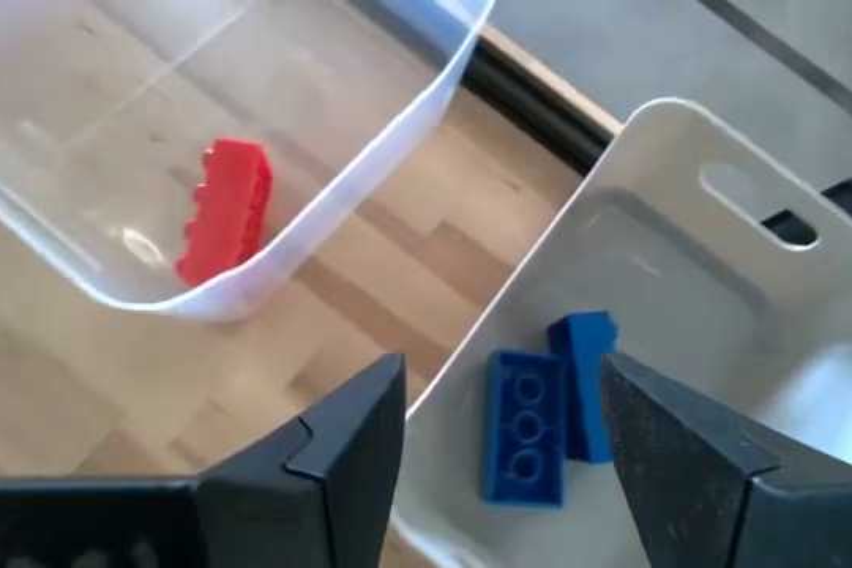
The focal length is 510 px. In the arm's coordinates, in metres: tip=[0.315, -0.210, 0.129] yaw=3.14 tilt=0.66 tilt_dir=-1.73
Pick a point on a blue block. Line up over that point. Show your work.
Blue block: at (524, 433)
Going straight down, the gripper lands at: (446, 409)
Offset right in the image ≈ 0.032 m
Offset up in the image ≈ -0.011 m
Image right, in the arm's axes = (cos(yaw), sin(yaw)) = (cos(3.14), sin(3.14)) = (-1.000, 0.002)
Image up, in the arm's axes = (-sin(yaw), cos(yaw)) = (-0.002, -1.000)
Move = offset right × image right + offset up × image up = 0.032 × (-1.000, 0.002) + (-0.011) × (-0.002, -1.000) = (-0.032, 0.011) m
Target = tip + move = (0.315, -0.210) + (-0.032, 0.011) = (0.283, -0.199) m
Length of the move = √((-0.032)² + 0.011²) = 0.034 m
Lined up already (within 0.02 m)? 0.034 ≥ 0.02, so no
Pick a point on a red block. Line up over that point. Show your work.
Red block: at (223, 229)
Going straight down, the gripper lands at: (446, 409)
Offset right in the image ≈ -0.098 m
Offset up in the image ≈ 0.069 m
Image right, in the arm's axes = (cos(yaw), sin(yaw)) = (cos(3.14), sin(3.14)) = (-1.000, 0.002)
Image up, in the arm's axes = (-sin(yaw), cos(yaw)) = (-0.002, -1.000)
Move = offset right × image right + offset up × image up = -0.098 × (-1.000, 0.002) + 0.069 × (-0.002, -1.000) = (0.098, -0.069) m
Target = tip + move = (0.315, -0.210) + (0.098, -0.069) = (0.413, -0.279) m
Length of the move = √(0.098² + (-0.069)²) = 0.120 m
Lined up already (within 0.02 m)? 0.120 ≥ 0.02, so no
